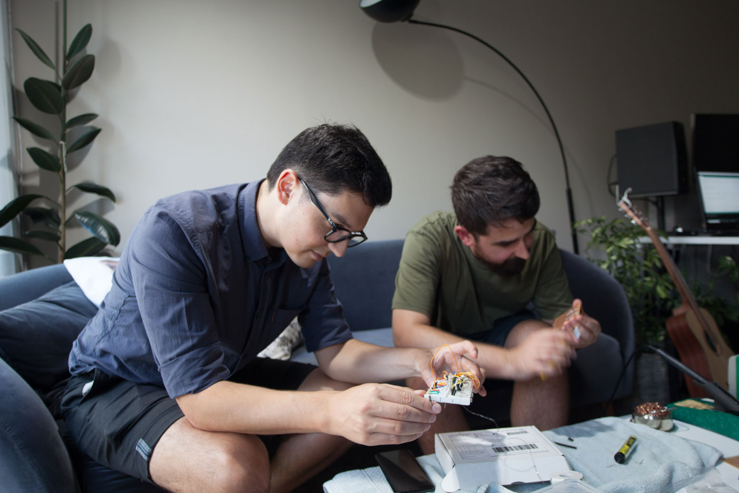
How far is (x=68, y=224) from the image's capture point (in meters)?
2.17

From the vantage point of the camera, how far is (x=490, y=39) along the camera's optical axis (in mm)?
2894

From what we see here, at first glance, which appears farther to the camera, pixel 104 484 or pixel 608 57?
pixel 608 57

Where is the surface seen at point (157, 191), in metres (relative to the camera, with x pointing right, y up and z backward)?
(-1.06, 0.27, -2.27)

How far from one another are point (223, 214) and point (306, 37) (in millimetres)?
1750

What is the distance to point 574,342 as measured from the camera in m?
1.34

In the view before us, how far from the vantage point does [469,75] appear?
284cm

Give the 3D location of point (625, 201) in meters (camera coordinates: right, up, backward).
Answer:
(1.10, 0.19, -1.95)

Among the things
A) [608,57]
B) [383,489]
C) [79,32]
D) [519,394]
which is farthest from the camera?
[608,57]

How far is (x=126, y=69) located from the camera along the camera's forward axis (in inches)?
86.5

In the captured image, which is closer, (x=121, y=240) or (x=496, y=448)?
(x=496, y=448)

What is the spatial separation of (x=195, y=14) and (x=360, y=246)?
4.75 ft

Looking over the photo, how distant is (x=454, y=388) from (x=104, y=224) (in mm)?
1733

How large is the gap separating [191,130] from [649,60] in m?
3.27

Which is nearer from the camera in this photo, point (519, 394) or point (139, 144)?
point (519, 394)

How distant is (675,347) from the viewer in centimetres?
208

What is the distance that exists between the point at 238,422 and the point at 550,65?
3.05 metres

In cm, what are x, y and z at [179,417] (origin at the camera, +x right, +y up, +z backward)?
(-41, -37, -100)

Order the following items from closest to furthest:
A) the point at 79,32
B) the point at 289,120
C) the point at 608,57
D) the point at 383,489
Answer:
the point at 383,489, the point at 79,32, the point at 289,120, the point at 608,57

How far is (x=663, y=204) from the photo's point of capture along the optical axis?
307 centimetres

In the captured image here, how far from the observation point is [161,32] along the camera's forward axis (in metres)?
2.24

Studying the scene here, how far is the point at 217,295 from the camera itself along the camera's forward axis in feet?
3.43

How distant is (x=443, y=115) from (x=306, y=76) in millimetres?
864
